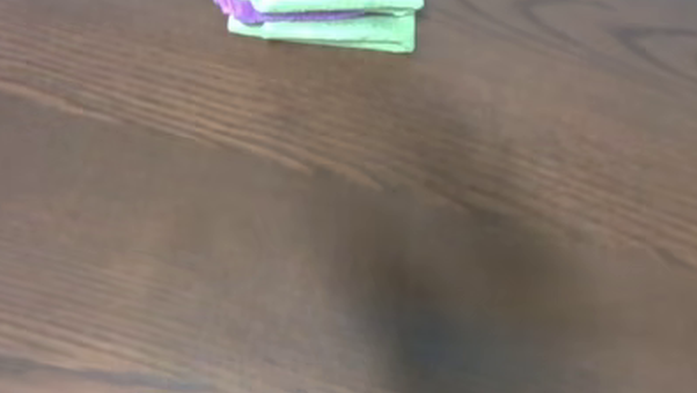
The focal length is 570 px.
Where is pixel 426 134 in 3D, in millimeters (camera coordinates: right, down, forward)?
(69, -54, 500)

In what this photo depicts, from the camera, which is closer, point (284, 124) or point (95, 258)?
point (95, 258)

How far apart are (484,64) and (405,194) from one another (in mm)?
164

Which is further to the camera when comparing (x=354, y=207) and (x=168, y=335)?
(x=354, y=207)

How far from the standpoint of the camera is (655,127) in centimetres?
51.9

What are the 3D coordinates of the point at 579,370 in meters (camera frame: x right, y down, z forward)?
(0.176, 0.133, 0.411)

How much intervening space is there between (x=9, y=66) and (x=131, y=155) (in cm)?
13.1

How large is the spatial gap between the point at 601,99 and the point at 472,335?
0.273 meters

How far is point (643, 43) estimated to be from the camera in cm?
56.8

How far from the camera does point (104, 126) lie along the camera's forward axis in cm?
48.7

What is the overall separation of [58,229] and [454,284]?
0.296 metres

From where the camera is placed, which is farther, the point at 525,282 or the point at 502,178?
the point at 502,178

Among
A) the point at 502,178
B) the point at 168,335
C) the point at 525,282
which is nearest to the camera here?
the point at 168,335

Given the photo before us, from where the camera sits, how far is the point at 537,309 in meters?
0.432

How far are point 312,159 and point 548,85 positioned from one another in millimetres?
238

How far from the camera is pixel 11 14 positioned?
0.531 metres

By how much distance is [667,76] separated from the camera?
1.801 ft

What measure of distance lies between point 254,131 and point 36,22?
212 millimetres

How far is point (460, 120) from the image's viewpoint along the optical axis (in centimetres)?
50.9

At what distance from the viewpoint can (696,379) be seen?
410 millimetres

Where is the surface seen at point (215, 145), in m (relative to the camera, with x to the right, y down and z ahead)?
(-0.105, -0.041, 0.484)

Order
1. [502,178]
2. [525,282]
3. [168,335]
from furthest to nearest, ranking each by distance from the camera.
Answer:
[502,178]
[525,282]
[168,335]

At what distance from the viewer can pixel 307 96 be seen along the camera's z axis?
1.678 ft
